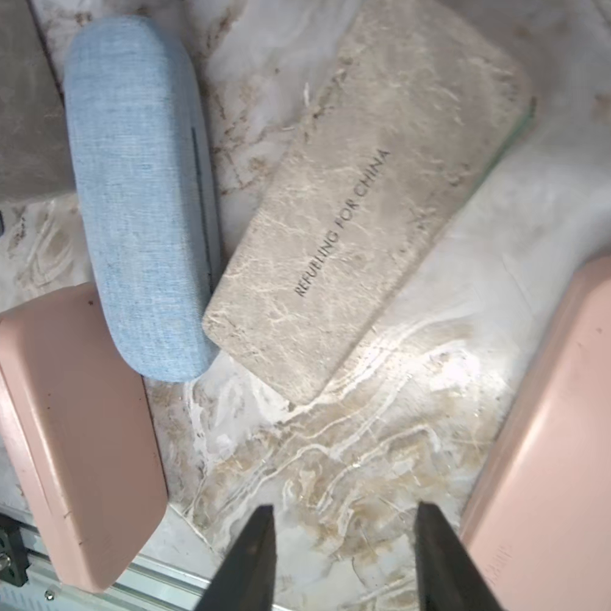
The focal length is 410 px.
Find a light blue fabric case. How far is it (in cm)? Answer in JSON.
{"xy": [130, 83], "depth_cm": 16.9}
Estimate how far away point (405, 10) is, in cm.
13.5
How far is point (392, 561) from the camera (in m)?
0.250
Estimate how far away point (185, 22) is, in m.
0.190
